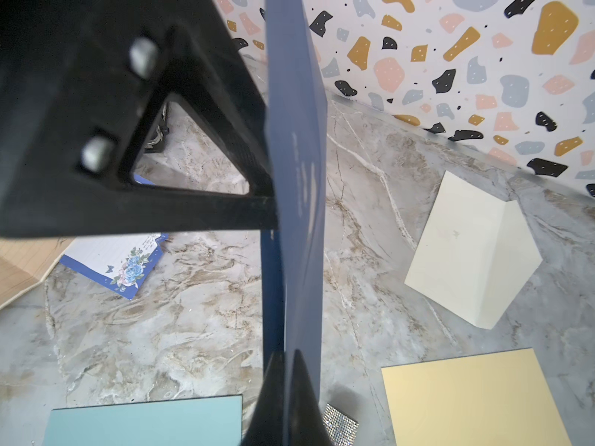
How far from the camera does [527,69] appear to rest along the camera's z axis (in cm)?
37.4

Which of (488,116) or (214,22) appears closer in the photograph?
(214,22)

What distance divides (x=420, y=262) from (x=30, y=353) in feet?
1.760

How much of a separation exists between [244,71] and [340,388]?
34.9 centimetres

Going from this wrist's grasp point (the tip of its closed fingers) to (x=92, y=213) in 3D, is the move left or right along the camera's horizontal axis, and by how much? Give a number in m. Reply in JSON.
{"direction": "left", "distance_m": 0.041}

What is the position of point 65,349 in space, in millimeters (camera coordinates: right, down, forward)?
(-293, 149, 307)

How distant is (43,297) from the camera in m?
0.325

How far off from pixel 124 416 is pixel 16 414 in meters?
0.121

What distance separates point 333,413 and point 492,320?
0.851 ft

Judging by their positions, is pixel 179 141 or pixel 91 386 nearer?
pixel 91 386

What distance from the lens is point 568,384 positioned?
1.139ft

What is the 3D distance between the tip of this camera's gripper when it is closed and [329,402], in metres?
0.271

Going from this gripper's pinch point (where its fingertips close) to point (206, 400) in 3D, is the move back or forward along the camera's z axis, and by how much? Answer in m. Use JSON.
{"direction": "forward", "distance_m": 0.206}

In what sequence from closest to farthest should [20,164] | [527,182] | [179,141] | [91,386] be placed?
[20,164] → [91,386] → [179,141] → [527,182]

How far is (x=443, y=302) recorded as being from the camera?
370 millimetres

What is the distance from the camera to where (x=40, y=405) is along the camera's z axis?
0.284 meters

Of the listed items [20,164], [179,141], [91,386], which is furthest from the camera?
[179,141]

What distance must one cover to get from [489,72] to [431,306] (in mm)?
347

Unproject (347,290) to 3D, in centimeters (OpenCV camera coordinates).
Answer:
(7.1, 9.1, 36.5)

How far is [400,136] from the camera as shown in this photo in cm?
48.2

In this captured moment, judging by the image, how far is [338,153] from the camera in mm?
454

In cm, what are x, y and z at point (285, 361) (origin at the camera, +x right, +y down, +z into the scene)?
(-0.4, 4.3, 8.4)

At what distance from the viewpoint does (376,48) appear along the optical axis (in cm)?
43.2

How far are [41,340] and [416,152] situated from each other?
2.052 ft

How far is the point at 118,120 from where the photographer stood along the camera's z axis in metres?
0.051

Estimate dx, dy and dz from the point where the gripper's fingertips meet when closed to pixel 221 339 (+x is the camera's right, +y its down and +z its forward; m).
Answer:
(-0.098, 0.093, 0.232)

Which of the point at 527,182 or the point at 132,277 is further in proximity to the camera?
the point at 527,182
